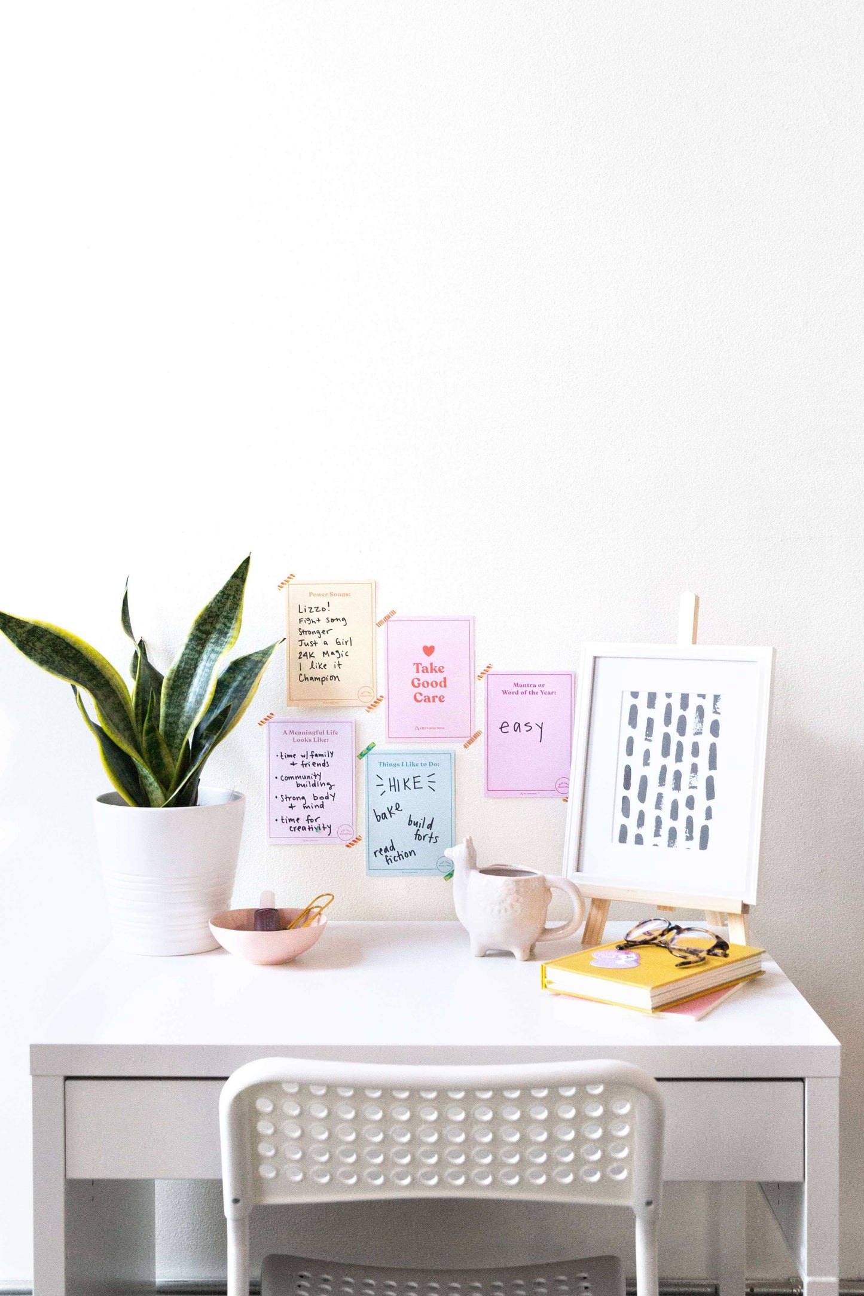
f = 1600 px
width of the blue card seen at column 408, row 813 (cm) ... 10
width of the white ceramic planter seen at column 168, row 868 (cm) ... 15
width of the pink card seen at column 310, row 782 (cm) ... 10
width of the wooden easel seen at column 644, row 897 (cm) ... 19
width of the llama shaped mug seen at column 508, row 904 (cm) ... 14
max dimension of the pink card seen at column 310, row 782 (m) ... 0.14
